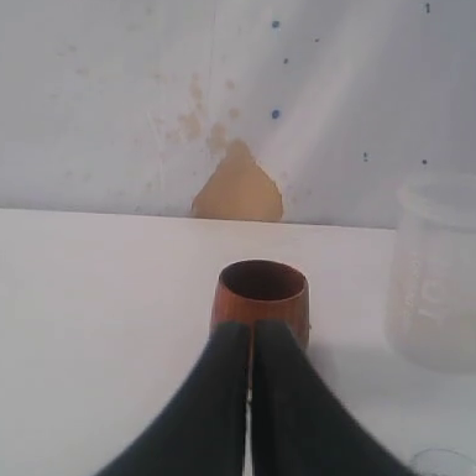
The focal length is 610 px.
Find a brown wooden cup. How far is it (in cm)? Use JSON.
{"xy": [257, 288], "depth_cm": 47.8}
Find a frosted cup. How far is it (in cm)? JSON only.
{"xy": [463, 223], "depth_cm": 44.4}
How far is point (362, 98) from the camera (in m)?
0.71
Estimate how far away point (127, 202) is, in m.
0.76
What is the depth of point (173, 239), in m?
0.70
